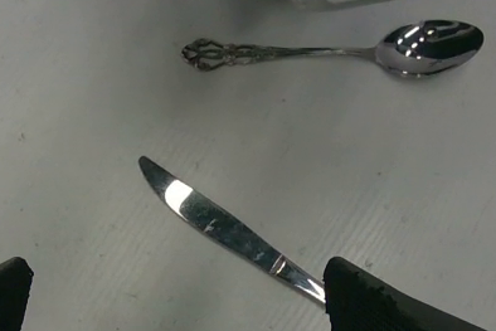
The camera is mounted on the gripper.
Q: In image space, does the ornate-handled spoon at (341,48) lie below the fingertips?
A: No.
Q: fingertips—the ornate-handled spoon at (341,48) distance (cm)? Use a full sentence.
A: The Euclidean distance from the gripper fingertips to the ornate-handled spoon at (341,48) is 20.1 centimetres.
